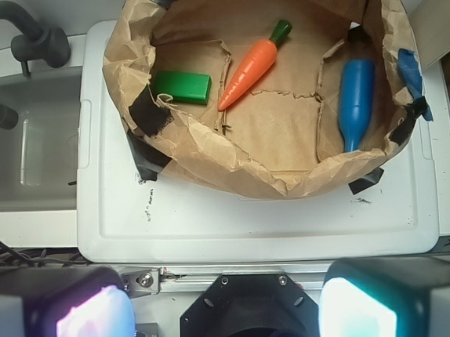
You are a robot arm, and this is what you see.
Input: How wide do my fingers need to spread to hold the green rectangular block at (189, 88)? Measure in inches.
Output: Maybe 1.3 inches.
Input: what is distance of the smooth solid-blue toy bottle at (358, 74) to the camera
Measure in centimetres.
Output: That's 26.3 centimetres.
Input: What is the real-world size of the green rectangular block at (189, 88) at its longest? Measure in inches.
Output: It's about 2.5 inches long.
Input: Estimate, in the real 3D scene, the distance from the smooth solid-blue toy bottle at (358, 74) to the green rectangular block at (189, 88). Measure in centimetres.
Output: Around 18.2 centimetres.
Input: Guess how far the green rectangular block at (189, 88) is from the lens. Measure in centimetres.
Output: Looks like 28.8 centimetres.
